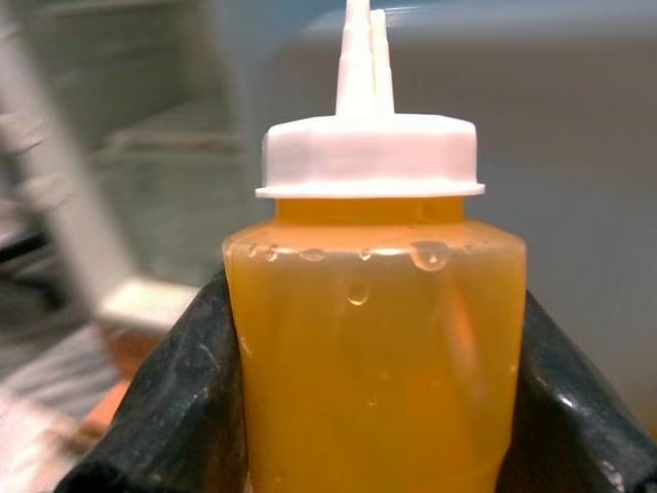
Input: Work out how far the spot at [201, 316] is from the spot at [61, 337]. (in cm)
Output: 109.9 centimetres or so.
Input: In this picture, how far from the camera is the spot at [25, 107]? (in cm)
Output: Close to 49.5 centimetres.
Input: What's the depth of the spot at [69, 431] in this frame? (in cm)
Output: Estimated at 76.1 centimetres.
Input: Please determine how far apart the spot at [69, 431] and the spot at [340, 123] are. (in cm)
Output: Straight line: 91.8 centimetres.
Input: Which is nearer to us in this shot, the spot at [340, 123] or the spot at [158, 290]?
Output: The spot at [340, 123] is closest.
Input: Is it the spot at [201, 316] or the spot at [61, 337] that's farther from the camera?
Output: I think the spot at [61, 337].
